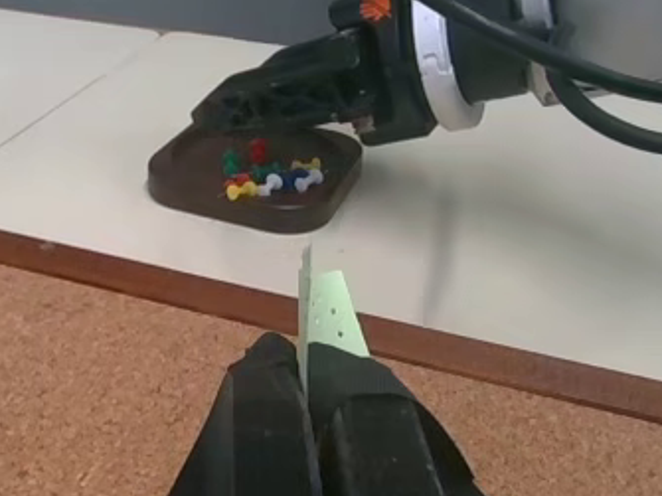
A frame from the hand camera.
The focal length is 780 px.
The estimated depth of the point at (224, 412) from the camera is 7 cm.
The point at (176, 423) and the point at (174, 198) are 15 cm apart.
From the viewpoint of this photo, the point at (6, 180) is 38 cm away.
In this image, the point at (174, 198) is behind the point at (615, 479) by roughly 13 cm.
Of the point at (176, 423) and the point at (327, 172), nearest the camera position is the point at (176, 423).
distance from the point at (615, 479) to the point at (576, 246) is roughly 15 cm
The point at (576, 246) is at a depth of 36 cm.
